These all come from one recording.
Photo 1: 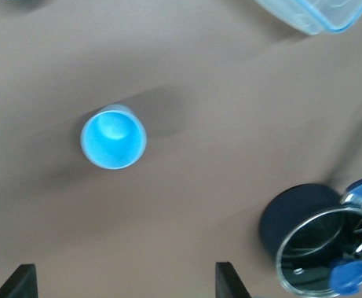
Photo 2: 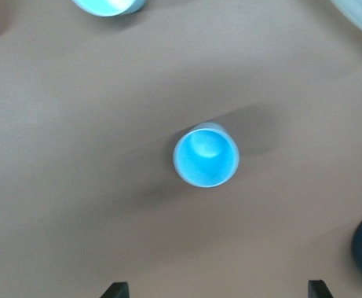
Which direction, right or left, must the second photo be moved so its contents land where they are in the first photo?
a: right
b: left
b
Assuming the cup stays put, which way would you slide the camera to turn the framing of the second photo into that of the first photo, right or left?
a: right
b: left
a
